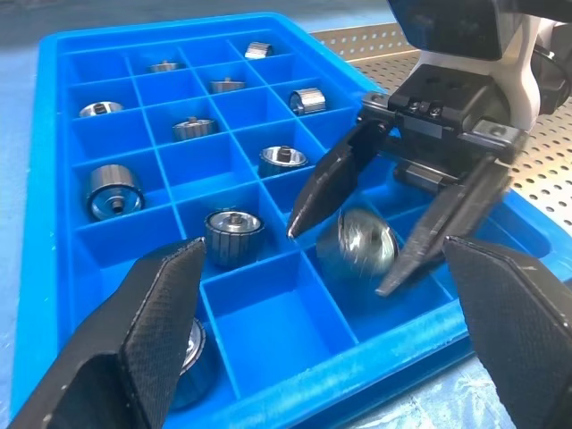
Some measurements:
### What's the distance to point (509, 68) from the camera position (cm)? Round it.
15

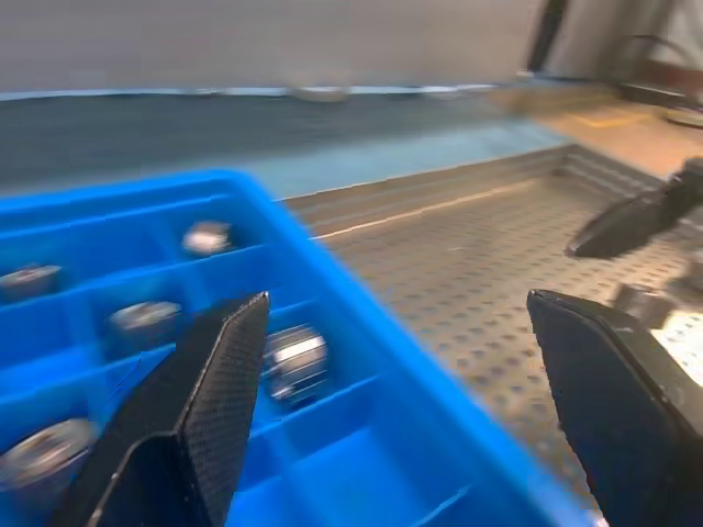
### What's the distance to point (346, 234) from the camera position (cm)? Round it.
36

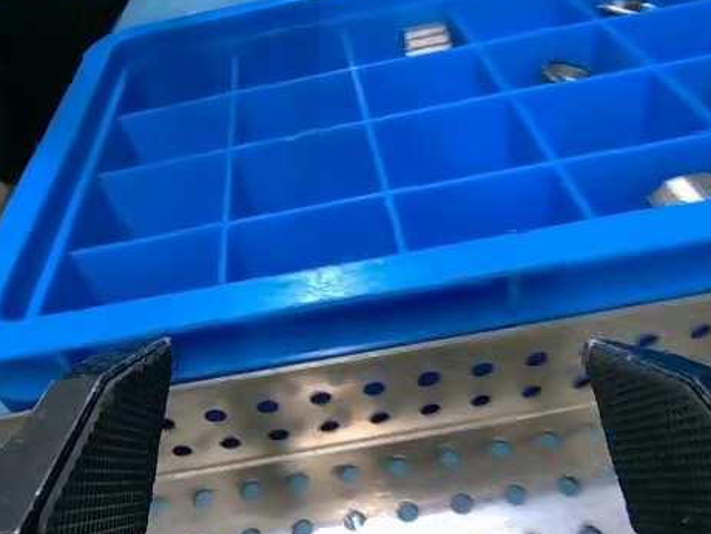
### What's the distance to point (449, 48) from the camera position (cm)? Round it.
30

